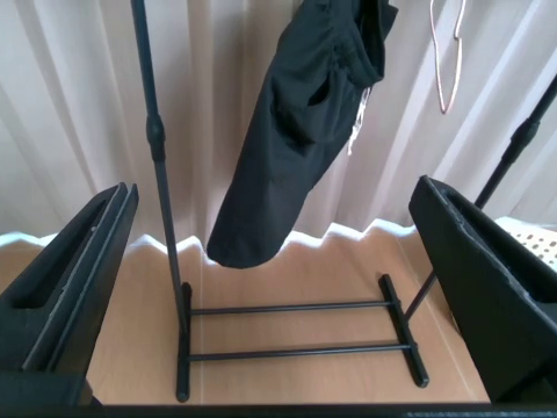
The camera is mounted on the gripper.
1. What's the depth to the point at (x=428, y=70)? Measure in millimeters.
That's 1164 mm.
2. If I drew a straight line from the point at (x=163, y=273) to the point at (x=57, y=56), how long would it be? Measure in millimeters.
Approximately 850 mm.
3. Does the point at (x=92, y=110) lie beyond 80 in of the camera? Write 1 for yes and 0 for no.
0
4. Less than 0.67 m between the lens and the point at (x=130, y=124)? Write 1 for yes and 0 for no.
0
